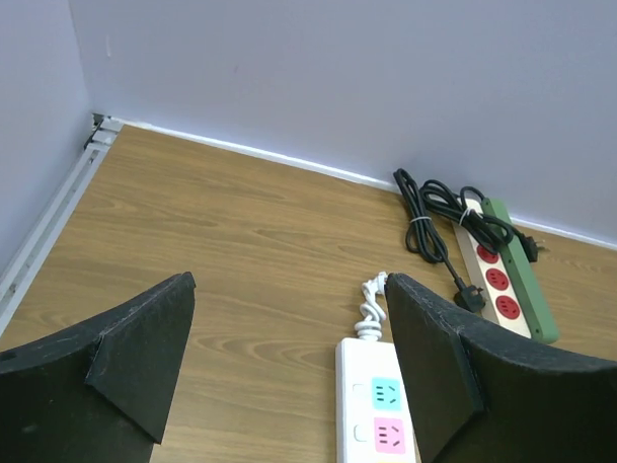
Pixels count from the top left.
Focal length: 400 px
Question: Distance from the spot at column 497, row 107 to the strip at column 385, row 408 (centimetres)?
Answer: approx. 43.1 centimetres

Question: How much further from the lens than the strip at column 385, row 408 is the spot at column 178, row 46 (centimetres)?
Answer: approx. 10.3 centimetres

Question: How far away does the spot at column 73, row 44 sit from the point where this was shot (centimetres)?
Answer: approx. 52.0 centimetres

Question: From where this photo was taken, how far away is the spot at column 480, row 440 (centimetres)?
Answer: approx. 7.3 centimetres

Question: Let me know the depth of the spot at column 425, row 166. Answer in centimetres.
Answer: approx. 65.4 centimetres

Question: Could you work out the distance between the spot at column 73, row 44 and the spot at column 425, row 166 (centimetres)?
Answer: approx. 53.9 centimetres

